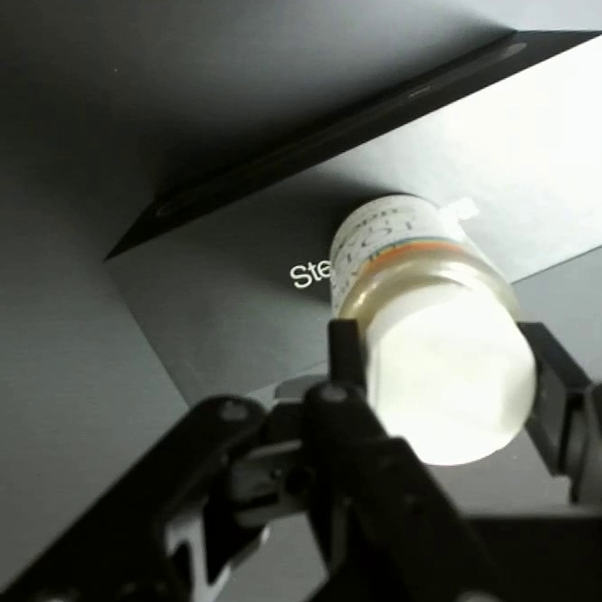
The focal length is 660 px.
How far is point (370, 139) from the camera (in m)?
0.24
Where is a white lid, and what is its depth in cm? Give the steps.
Position in the image: (448, 351)
Endpoints: (402, 295), (495, 450)
Size in the image = sqrt((495 - 402)**2 + (450 - 295)**2) = 181 px
Physical size ~ 4.1 cm
Depth = focal length * physical size / size in the image = 660 * 4.1 / 181 = 15.0 cm
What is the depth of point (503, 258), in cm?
25.9
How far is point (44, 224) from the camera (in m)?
0.35
